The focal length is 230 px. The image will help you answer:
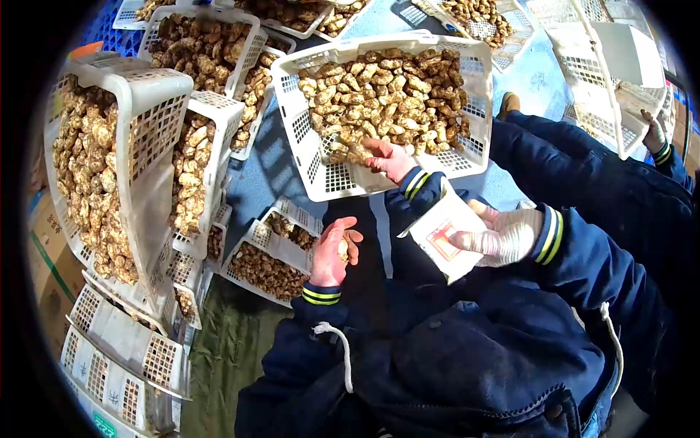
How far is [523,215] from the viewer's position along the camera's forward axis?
0.783 feet

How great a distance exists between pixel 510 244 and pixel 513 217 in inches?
2.10

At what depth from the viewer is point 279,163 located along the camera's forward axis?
96.8 cm

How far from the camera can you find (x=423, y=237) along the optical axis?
0.922 ft

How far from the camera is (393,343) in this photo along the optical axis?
0.23m

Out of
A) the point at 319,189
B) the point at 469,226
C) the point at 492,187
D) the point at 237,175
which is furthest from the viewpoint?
the point at 492,187

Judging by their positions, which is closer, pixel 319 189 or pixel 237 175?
pixel 319 189

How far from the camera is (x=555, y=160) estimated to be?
1.349 ft

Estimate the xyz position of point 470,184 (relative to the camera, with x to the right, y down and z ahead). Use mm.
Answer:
(552, -182, 1091)

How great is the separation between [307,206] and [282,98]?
2.620 ft

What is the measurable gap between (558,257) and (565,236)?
0.03 metres

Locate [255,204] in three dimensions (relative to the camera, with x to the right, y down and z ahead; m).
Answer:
(-0.573, -0.077, 1.052)

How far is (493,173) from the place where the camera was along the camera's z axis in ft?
3.72

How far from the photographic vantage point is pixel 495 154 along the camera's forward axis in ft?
2.12

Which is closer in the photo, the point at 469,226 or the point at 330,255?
the point at 469,226

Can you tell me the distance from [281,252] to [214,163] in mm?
718

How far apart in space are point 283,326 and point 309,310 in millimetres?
58

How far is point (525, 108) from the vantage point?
2.843 feet

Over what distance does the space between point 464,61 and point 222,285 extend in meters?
1.67

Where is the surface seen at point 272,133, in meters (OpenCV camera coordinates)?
(-0.408, -0.371, 0.861)

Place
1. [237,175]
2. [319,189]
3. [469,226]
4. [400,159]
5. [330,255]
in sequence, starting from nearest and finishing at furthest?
[469,226]
[330,255]
[400,159]
[319,189]
[237,175]

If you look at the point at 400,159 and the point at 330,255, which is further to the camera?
the point at 400,159

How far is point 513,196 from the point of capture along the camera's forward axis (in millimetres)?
1184
